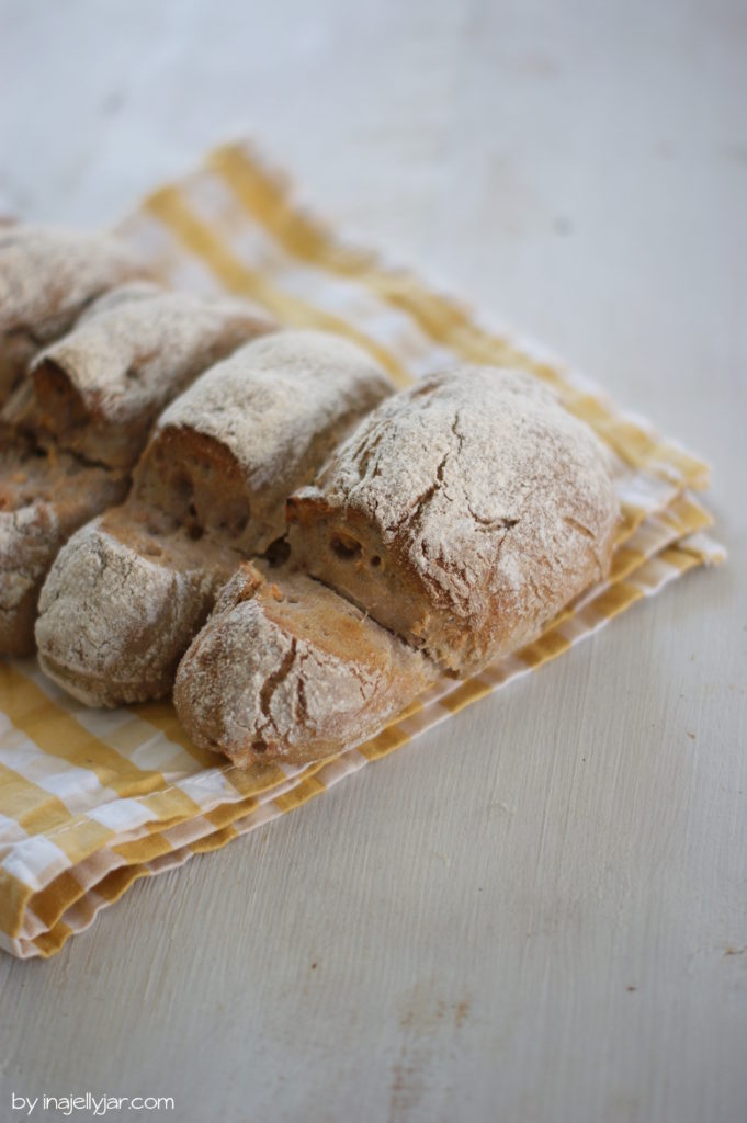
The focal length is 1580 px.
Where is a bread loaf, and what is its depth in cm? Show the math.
Location: (407, 563)
Edge pixels: (197, 741), (575, 421)
Size in pixels = sqrt((575 - 197)^2 + (741 - 421)^2) = 495 px
Physical size ≈ 12.1 cm
Distance from the camera = focal length * physical size / size in pixels = 1580 * 12.1 / 495 = 38.6 cm
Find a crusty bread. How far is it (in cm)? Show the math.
Location: (197, 510)
Edge pixels: (59, 682), (336, 338)
Size in pixels = sqrt((336 - 59)^2 + (682 - 338)^2) = 442 px
Physical size ≈ 11.4 cm
Distance from the camera = focal length * physical size / size in pixels = 1580 * 11.4 / 442 = 40.8 cm
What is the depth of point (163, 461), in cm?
41.8
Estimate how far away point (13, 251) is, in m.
0.48
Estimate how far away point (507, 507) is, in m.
0.39
